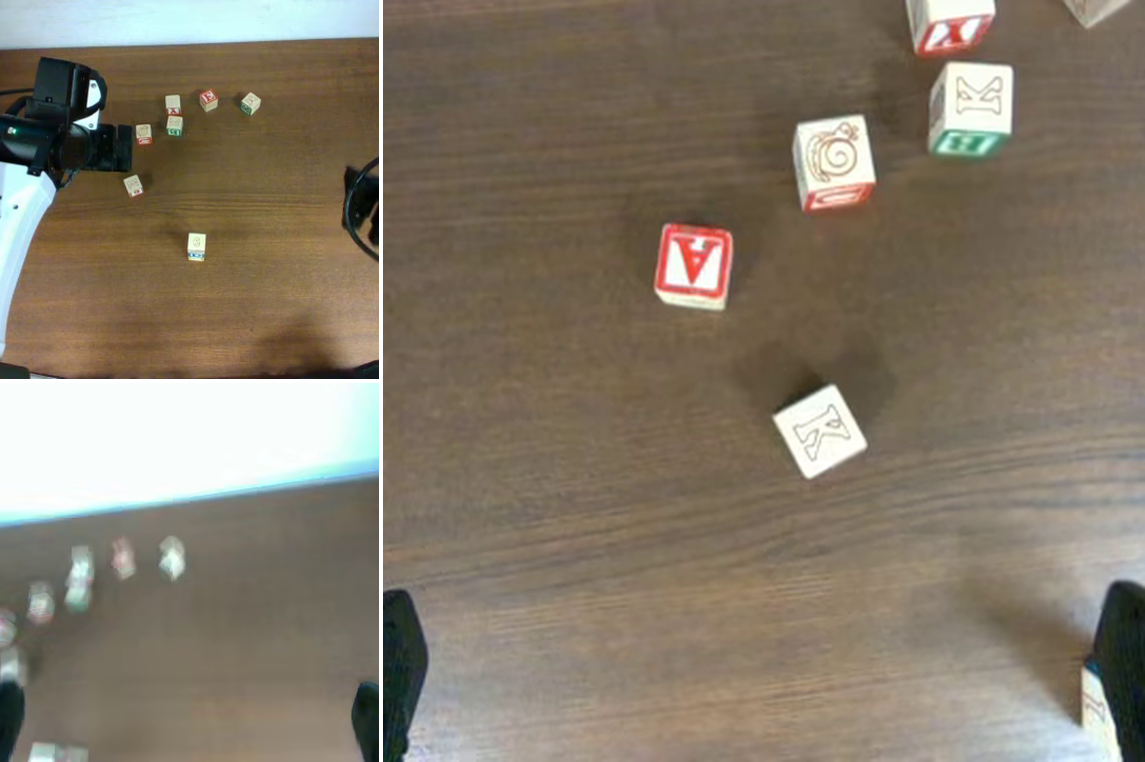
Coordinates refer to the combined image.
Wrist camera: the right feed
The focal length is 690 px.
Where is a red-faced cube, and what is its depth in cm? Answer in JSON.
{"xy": [693, 267], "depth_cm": 29.5}
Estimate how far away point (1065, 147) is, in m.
0.334
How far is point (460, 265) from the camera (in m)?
0.323
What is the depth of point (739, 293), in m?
0.326
